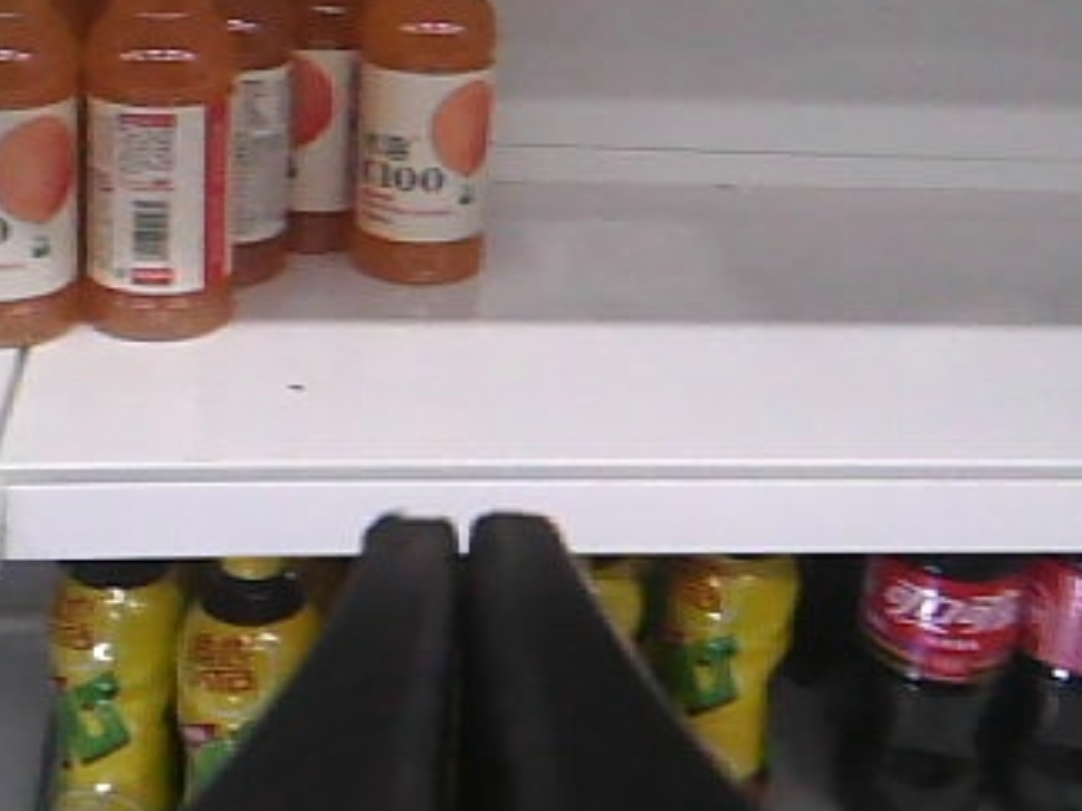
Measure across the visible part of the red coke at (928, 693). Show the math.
True size ≈ 6.3 cm
Edge pixels: (859, 683), (985, 702)
Size in the image = sqrt((985 - 859)^2 + (702 - 683)^2) = 127 px
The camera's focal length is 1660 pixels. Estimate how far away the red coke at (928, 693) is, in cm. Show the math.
Distance from the camera = focal length * true size / size in the image = 1660 * 6.3 / 127 = 82.3 cm
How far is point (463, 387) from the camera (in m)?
0.689
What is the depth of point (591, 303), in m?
0.780
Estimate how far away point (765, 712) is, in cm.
86.6
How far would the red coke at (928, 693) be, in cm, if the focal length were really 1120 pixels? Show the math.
Distance from the camera = focal length * true size / size in the image = 1120 * 6.3 / 127 = 55.6 cm
